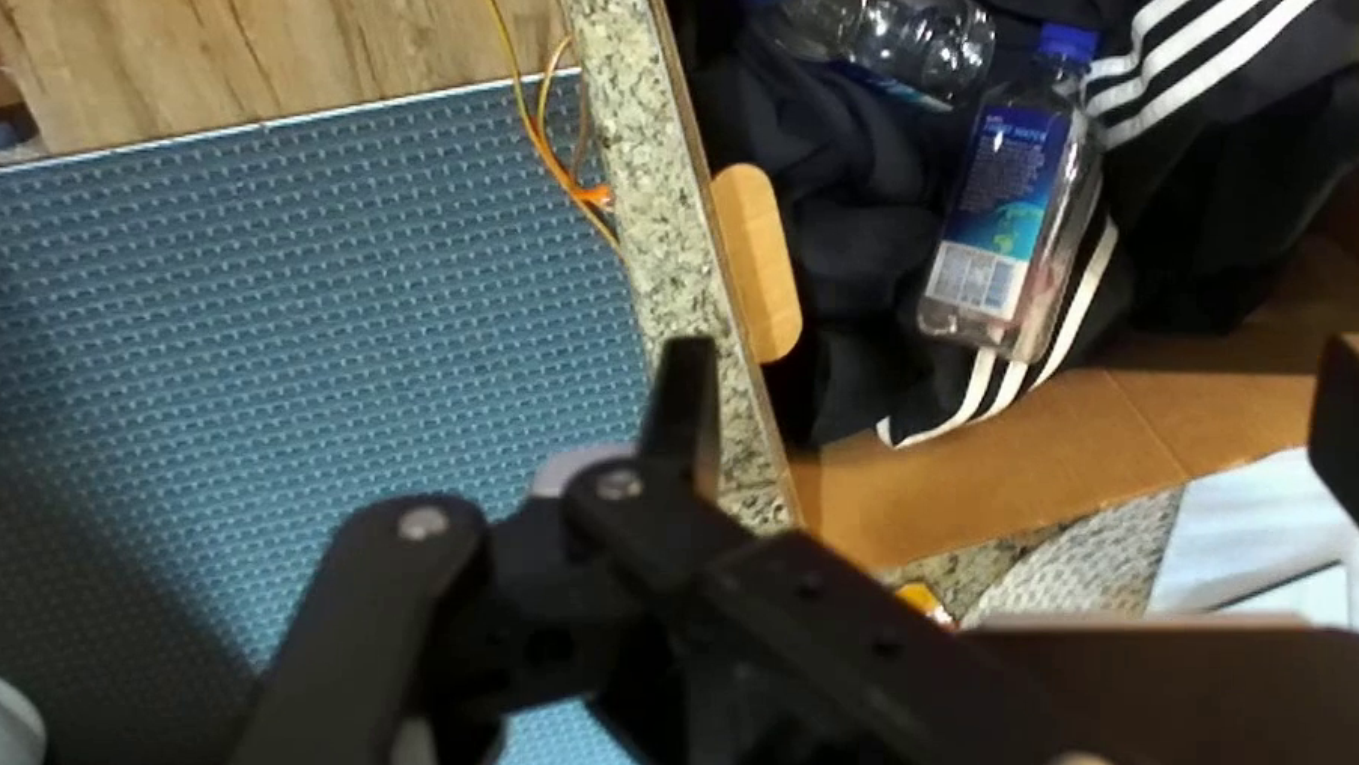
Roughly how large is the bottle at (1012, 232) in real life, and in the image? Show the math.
Physical size ≈ 16.3 cm
Opposite edges: (978, 346), (1075, 29)
Size in the image = √((1075 - 978)² + (346 - 29)²) = 332 px
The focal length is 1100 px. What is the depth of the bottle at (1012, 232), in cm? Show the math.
Depth = focal length · physical size / size in the image = 1100 · 16.3 / 332 = 54.0 cm
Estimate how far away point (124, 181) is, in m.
1.34
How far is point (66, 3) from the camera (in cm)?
128.3
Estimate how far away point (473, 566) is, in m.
0.10
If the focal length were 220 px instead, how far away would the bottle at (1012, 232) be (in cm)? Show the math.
Depth = focal length · physical size / size in the image = 220 · 16.3 / 332 = 10.8 cm
